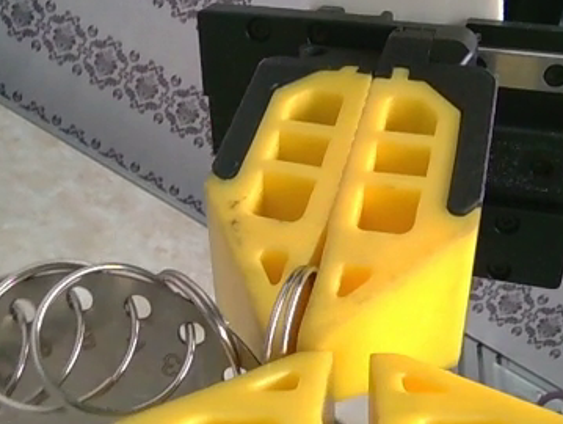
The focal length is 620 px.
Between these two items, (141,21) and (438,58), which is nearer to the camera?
(438,58)

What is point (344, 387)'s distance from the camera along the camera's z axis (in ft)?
0.333

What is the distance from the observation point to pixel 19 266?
562 millimetres

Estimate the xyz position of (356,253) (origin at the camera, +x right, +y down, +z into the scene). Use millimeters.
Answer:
(13, 7, 102)

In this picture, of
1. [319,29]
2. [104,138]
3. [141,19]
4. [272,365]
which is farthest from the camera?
[104,138]

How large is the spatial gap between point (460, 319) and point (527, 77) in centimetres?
7.1

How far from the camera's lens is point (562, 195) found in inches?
6.05

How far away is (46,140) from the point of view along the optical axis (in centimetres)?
72.6

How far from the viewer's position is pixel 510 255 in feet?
0.532

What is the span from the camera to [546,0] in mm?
215

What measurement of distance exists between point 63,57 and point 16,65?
0.069 meters

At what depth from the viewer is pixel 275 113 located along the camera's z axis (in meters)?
0.124

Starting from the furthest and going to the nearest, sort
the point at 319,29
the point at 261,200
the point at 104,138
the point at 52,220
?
1. the point at 104,138
2. the point at 52,220
3. the point at 319,29
4. the point at 261,200

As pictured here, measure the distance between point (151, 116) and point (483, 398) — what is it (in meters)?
0.764

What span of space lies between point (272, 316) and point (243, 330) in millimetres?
14

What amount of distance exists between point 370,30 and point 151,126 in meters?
0.692

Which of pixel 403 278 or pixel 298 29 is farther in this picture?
pixel 298 29

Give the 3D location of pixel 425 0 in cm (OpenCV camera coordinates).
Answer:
(3.7, -5.5, 15.3)

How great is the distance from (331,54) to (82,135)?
0.750 m

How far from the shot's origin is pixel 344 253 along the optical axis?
10.2 centimetres

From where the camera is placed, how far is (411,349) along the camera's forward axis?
0.350 ft

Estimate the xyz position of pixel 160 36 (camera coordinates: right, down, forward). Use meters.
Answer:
(-0.147, -0.214, 0.756)

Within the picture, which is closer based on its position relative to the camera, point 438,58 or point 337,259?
point 337,259
